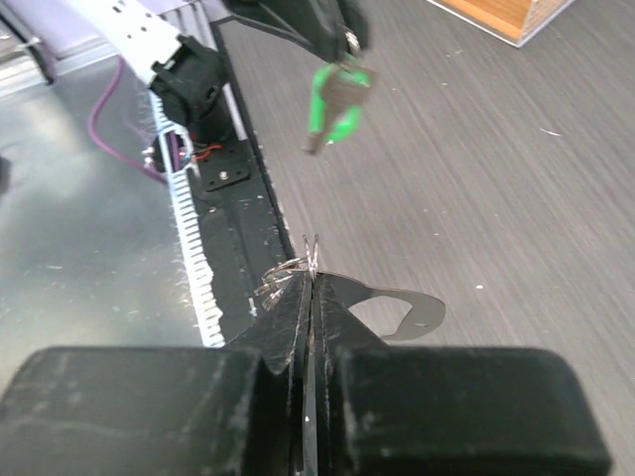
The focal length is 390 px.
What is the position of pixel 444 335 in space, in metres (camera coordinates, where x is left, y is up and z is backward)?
(-0.139, -0.110, -0.432)

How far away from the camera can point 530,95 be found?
0.533 m

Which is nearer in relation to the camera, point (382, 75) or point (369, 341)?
point (369, 341)

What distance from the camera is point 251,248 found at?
0.505 meters

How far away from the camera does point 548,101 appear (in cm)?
52.5

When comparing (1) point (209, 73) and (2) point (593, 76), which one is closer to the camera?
(1) point (209, 73)

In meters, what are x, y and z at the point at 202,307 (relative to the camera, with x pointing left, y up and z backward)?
(0.145, -0.088, -0.483)

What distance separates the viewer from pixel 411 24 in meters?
0.617

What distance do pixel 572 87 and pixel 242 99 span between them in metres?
0.476

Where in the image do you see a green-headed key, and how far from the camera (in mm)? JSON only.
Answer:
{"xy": [334, 102], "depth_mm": 164}

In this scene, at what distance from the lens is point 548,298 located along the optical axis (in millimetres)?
431

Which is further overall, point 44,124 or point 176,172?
point 44,124

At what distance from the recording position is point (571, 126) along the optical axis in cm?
50.6

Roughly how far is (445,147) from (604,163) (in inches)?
7.60

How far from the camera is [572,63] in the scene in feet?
1.779

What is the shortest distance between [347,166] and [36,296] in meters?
0.459

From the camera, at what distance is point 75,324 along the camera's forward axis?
497mm

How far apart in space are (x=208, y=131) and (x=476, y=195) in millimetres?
367
